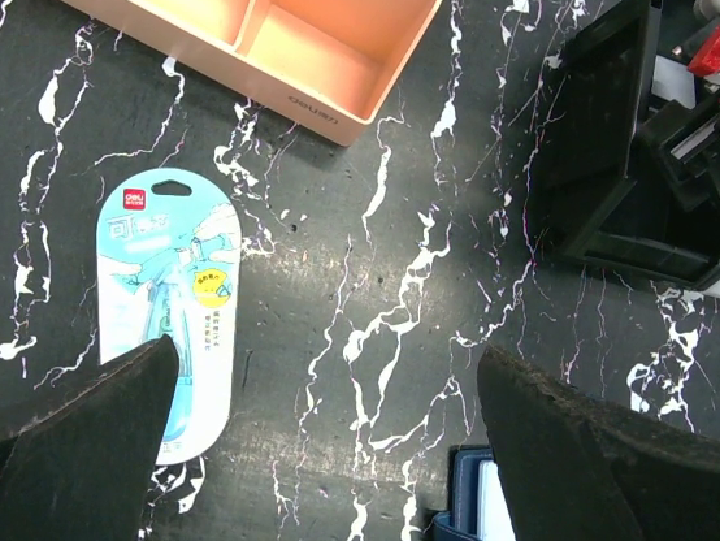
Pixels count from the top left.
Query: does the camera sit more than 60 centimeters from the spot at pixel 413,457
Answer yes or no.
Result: No
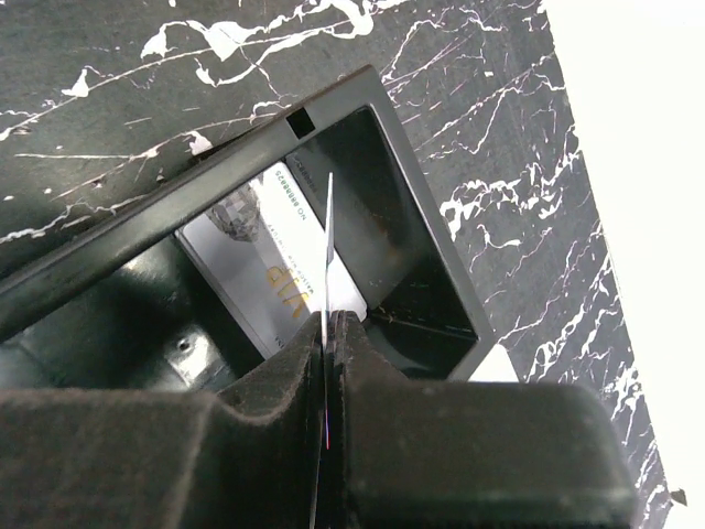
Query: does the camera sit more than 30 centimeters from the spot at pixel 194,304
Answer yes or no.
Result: No
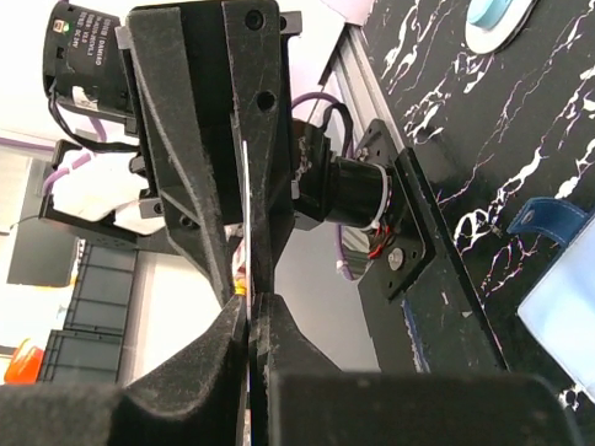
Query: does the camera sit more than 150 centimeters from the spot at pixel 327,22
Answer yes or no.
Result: No
